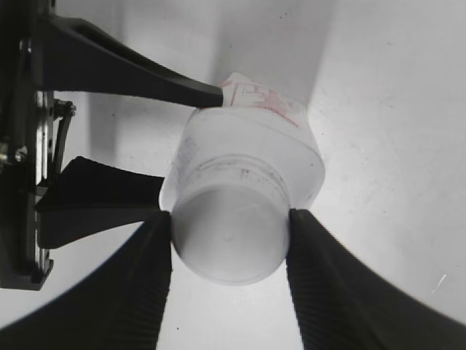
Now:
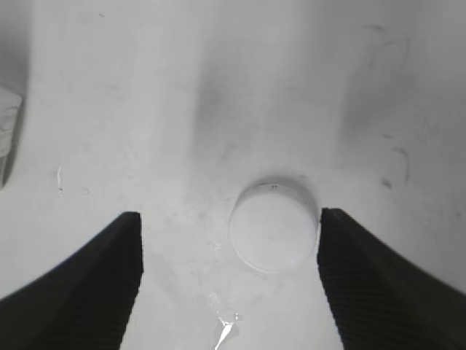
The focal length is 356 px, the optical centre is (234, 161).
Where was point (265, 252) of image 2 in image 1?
out of view
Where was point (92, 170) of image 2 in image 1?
[351, 169]
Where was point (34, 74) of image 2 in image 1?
[317, 96]
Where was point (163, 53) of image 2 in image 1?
[437, 81]
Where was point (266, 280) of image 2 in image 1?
out of view
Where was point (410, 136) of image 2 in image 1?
out of view
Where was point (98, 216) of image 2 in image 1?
[348, 202]
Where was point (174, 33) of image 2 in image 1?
[450, 67]
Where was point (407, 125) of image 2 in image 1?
out of view
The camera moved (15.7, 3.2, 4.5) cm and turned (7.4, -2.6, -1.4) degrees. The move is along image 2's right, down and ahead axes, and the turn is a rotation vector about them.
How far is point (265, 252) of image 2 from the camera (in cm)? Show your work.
Same point in image 1: out of view, so can't triangulate
Estimated depth ≈ 16.9 cm
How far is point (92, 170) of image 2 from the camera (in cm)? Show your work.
Same point in image 1: (351, 169)
Lens distortion: small
With the camera's turn undone = (351, 169) rotated by (-7.4, 2.6, 1.4) degrees = (370, 219)
Disparity in x = 370 - 92 = 278 px
Pixels from centre = 370 - 234 = 136 px
Depth = (focal length × move right - pixels from centre × move ahead) / disparity = (356 × 15.7 - 136 × 4.5) / 278 = (5589.2 - 612) / 278 = 4977.2 / 278 = 17.9 cm
